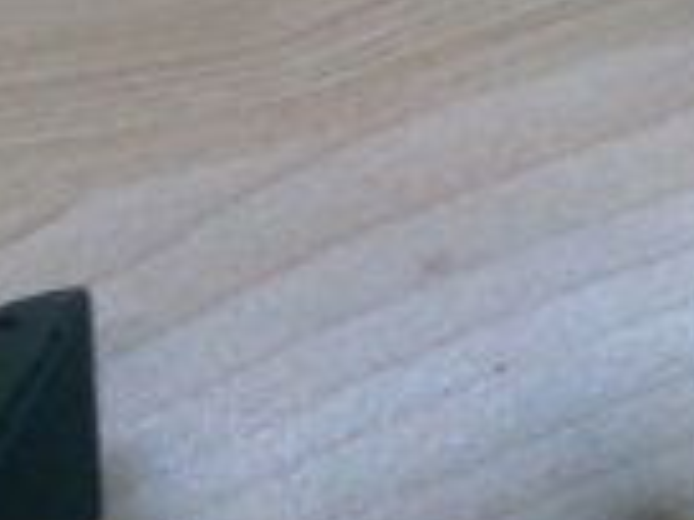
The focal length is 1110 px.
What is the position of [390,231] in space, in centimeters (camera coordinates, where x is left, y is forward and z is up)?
(-0.5, 12.6, 0.3)

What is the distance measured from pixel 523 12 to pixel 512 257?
0.037 m

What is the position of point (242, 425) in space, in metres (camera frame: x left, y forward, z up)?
(0.011, 0.113, -0.017)

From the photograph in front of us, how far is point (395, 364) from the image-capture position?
11.7 centimetres

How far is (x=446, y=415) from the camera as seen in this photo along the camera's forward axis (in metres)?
0.115

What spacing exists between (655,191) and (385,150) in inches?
1.26

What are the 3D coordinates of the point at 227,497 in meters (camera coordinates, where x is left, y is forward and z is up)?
(0.012, 0.109, -0.024)

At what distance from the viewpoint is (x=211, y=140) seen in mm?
131

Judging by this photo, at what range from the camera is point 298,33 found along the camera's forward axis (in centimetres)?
14.1

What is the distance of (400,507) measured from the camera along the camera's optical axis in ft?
0.358

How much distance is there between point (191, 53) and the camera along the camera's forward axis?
138 mm

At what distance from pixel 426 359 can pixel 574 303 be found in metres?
0.018

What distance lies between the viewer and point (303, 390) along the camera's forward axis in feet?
0.378

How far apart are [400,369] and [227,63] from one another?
0.151ft

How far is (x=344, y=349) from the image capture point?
118 mm

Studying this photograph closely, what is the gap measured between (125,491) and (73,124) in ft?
0.153

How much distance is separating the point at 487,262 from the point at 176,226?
3.5cm

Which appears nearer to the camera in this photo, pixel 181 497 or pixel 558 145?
pixel 181 497

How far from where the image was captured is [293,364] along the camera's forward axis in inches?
4.59
